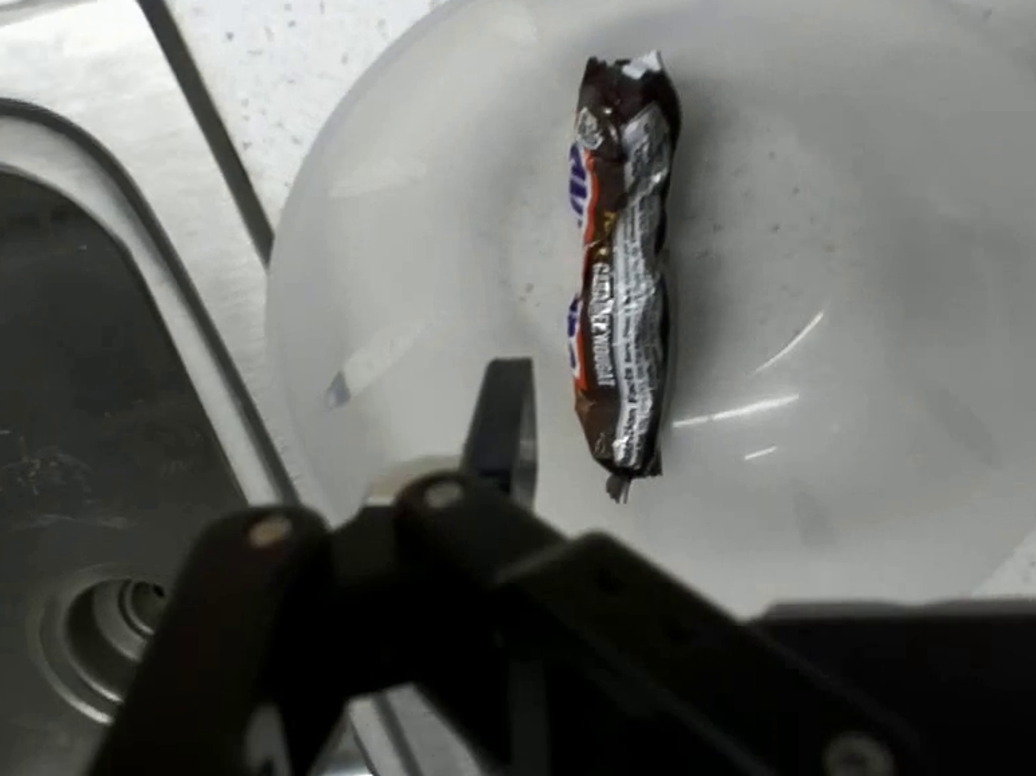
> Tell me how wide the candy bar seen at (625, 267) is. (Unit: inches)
Just about 1.0 inches.
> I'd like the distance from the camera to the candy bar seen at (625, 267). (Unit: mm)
I'd estimate 289 millimeters.
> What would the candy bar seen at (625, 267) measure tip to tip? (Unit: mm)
Estimated 135 millimeters.
